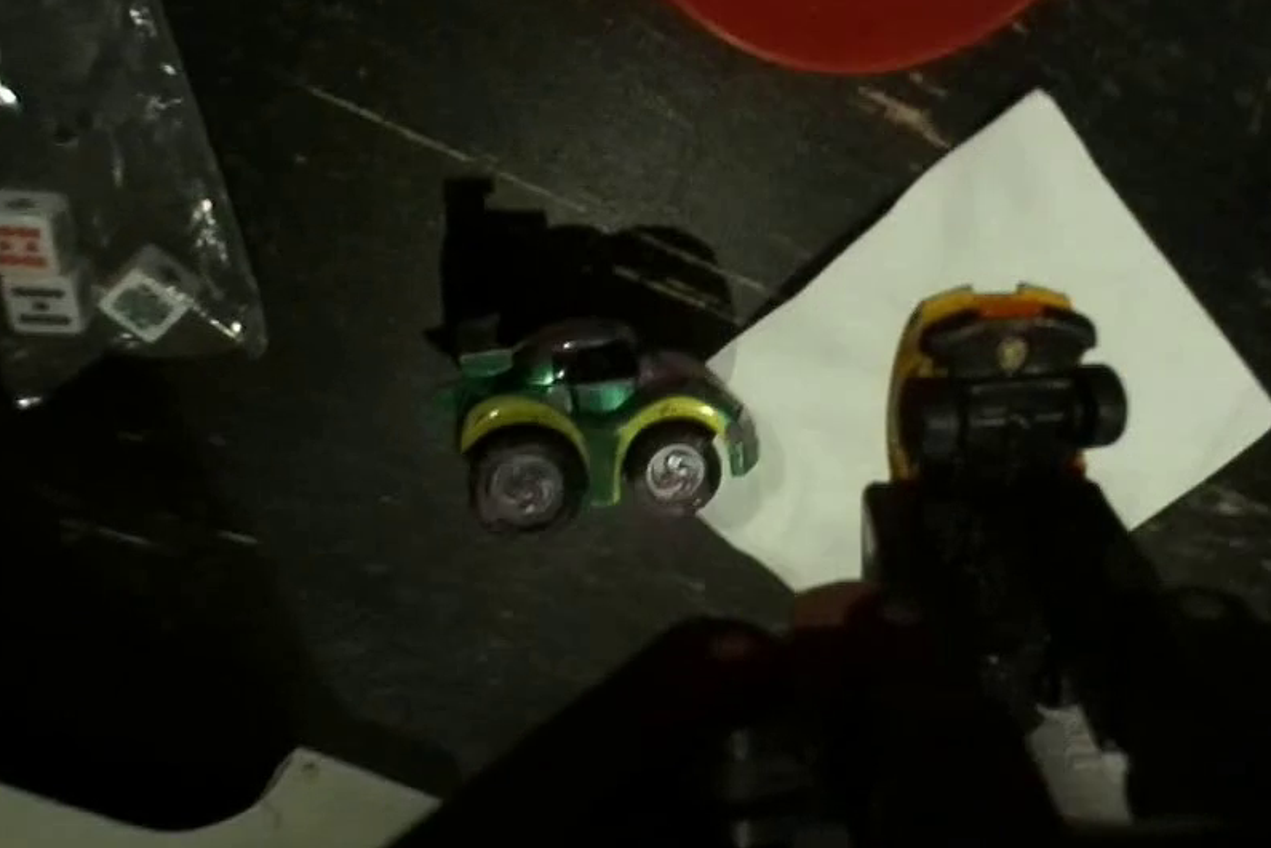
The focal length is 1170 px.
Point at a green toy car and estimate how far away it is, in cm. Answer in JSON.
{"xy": [595, 418], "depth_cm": 31.0}
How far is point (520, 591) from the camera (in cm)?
39.8
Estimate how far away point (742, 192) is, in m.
0.328
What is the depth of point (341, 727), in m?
0.418
